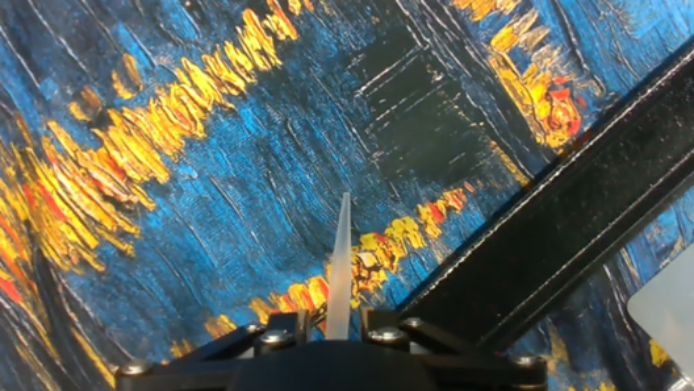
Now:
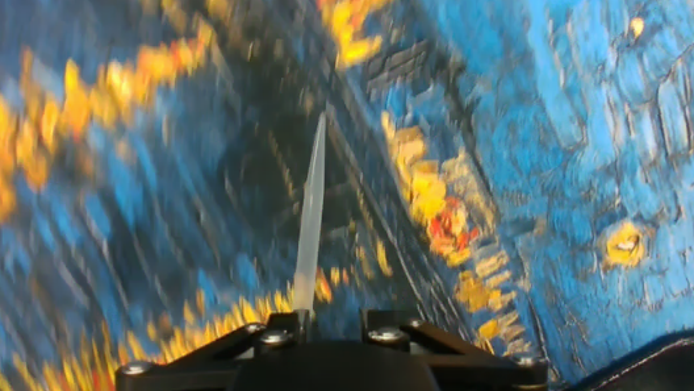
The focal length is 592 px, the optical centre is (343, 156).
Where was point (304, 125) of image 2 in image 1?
out of view
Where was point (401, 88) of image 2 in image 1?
out of view
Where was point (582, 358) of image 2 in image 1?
[628, 57]
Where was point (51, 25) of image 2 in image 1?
out of view
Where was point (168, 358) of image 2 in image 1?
[107, 143]
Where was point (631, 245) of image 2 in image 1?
out of view
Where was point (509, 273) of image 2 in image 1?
out of view
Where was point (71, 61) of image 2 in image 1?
out of view
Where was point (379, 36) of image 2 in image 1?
out of view
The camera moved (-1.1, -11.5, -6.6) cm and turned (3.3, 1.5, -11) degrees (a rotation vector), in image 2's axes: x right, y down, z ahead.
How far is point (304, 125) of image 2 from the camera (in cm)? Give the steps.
In image 1: out of view, so can't triangulate
Depth: about 28.7 cm
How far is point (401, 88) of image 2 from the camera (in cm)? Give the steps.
In image 1: out of view, so can't triangulate
Depth: about 28.6 cm
